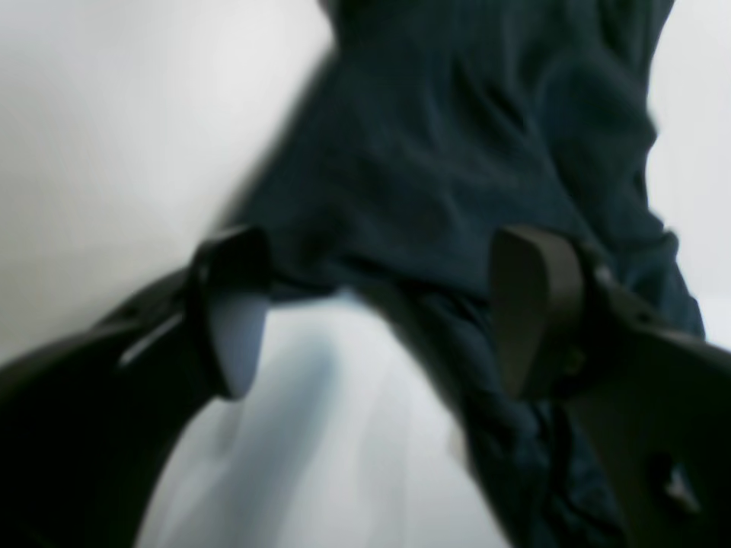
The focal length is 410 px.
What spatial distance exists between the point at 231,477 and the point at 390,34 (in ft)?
0.520

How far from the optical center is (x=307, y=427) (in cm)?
14.3

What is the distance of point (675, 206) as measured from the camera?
344mm

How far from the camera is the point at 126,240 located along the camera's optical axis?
108mm

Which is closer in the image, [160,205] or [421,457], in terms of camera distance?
[160,205]

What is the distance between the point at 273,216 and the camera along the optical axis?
123 mm

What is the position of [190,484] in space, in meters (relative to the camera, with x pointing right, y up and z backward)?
(-0.050, -0.061, -0.121)

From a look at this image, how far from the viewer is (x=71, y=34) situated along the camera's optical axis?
3.84 inches

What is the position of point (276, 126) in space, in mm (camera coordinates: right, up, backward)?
(-27, 45, -129)

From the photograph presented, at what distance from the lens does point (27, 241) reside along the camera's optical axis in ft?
0.317

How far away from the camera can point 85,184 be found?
0.334 ft

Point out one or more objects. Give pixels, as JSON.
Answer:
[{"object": "t-shirt", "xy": [461, 138]}]

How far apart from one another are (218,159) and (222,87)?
2.0 centimetres

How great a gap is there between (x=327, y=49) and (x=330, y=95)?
16 millimetres

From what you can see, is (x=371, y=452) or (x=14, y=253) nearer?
(x=14, y=253)

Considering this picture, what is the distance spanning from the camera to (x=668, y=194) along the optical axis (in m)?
0.332

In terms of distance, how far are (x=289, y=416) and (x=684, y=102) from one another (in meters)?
0.414
